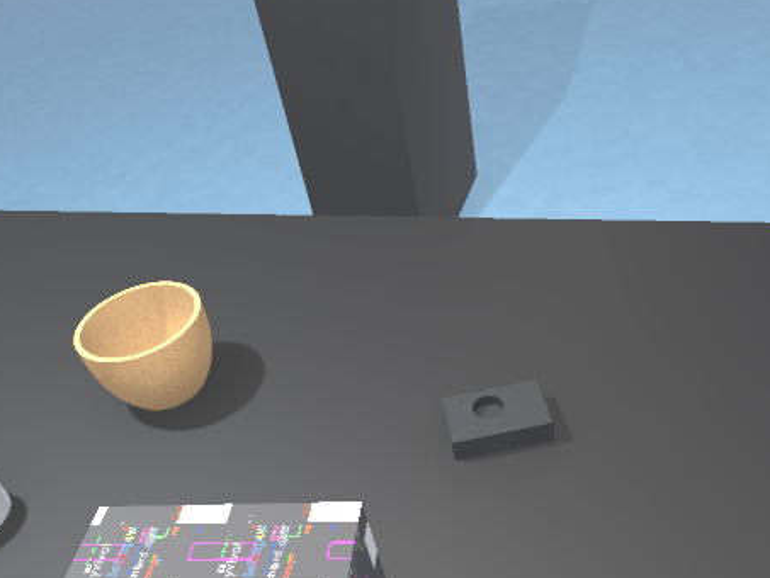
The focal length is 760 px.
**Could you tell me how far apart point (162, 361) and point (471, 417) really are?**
21.7 cm.

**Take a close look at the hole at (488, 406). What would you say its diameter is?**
2.1 cm.

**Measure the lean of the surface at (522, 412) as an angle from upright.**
90 deg.

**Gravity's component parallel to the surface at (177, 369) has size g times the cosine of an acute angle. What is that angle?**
8 deg.

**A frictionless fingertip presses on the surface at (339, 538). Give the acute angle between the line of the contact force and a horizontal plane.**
90 deg.

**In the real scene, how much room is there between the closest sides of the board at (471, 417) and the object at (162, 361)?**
18.0 cm.

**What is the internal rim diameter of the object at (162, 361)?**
8.4 cm.

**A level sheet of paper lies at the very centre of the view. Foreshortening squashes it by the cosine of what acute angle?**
55 deg.

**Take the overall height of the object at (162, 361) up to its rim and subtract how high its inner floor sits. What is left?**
6.2 cm.

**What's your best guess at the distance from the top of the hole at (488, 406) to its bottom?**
0.8 cm.

